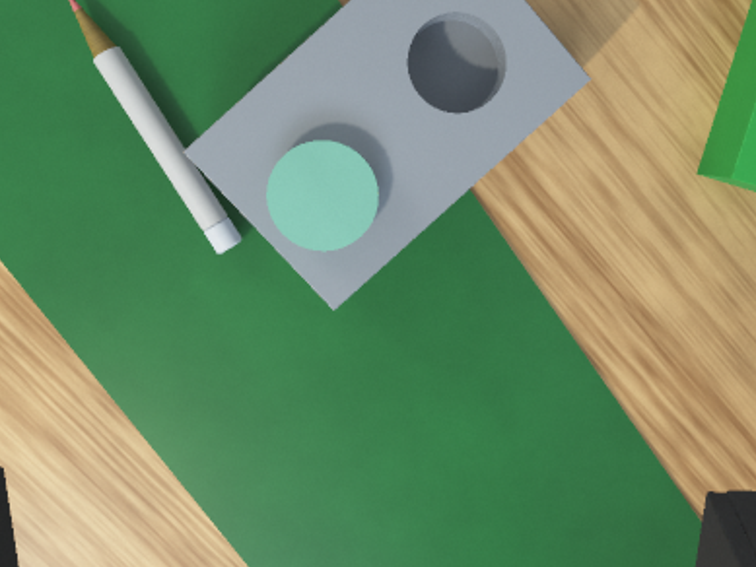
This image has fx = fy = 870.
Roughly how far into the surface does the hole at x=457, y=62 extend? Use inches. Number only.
1
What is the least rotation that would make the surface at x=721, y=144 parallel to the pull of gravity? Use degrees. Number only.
0
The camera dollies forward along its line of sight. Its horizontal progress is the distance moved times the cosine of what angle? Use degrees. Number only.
80
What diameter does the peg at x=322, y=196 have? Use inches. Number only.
2
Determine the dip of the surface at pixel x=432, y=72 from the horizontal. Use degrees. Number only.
0
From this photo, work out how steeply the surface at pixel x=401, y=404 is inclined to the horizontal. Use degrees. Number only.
0
